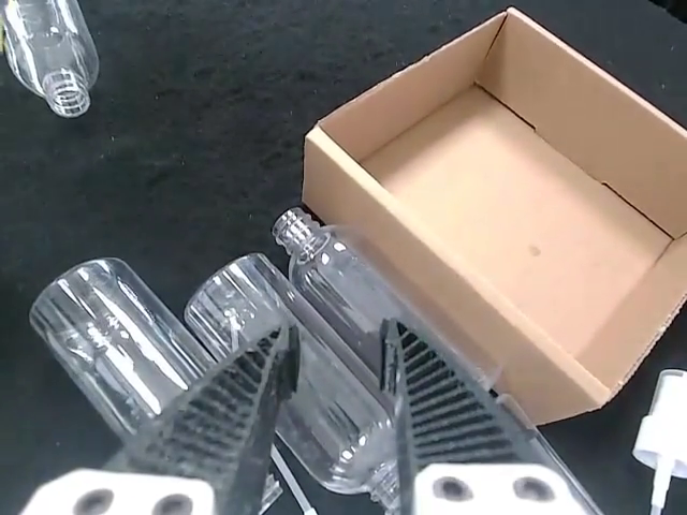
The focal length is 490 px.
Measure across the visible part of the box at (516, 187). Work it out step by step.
Actual size ≈ 15.9 cm
Opposite edges: (398, 74), (664, 328)
Apparent size = √((664 − 398)² + (328 − 74)²) = 368 px
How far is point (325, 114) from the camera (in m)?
0.290
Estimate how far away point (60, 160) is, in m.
0.259
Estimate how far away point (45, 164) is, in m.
0.257
